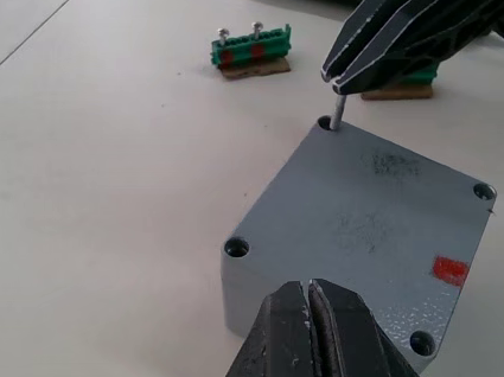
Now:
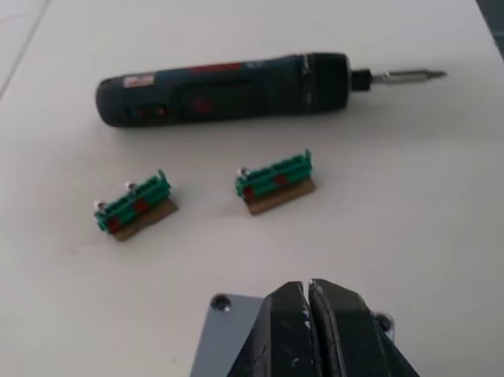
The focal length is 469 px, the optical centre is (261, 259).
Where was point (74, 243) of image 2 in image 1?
[182, 68]
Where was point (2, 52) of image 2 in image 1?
out of view
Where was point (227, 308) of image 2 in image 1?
[326, 137]
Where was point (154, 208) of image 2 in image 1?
[269, 61]
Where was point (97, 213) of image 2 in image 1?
[215, 42]
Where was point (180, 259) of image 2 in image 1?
[279, 113]
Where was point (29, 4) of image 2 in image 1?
out of view
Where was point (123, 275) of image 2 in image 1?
[220, 109]
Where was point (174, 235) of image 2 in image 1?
[280, 91]
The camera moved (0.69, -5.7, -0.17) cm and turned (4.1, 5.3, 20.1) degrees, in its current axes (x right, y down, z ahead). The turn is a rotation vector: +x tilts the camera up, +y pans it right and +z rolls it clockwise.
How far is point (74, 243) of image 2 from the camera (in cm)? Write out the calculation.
In image 1: (182, 68)
Lens distortion: small
With the camera's turn undone = (182, 68) rotated by (-4.1, -5.3, -20.1) degrees = (84, 147)
Shift in y = 147 − 243 = -96 px
Pixels from centre = 147 − 259 = -112 px
Depth = (focal length × move down − pixels from centre × move ahead) / shift = (469 × (-5.7) − (-112) × (-0.17)) / (-96) = (-2673.3 − 19.04) / (-96) = -2692.34 / (-96) = 28.0 cm
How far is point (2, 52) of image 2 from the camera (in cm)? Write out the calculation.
In image 1: out of view, so can't triangulate
Depth ≈ 41.8 cm
